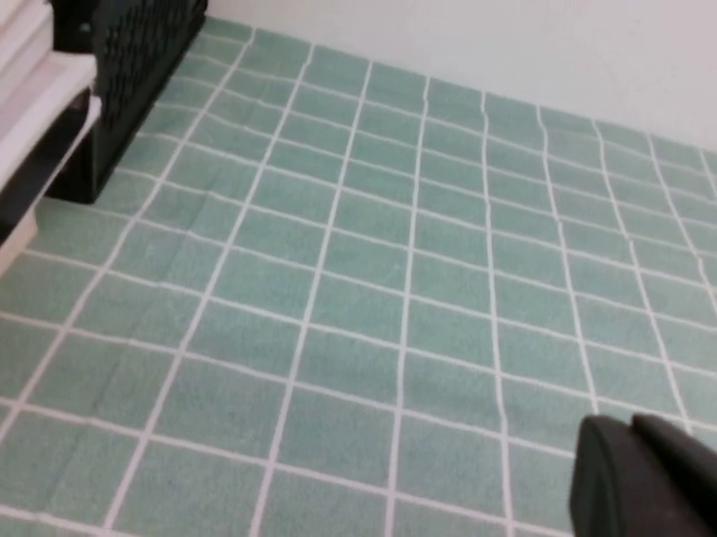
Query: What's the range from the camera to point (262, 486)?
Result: 25.3 cm
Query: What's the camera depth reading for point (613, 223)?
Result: 45.3 cm
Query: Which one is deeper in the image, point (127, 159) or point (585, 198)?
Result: point (585, 198)
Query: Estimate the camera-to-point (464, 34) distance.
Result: 52.5 cm
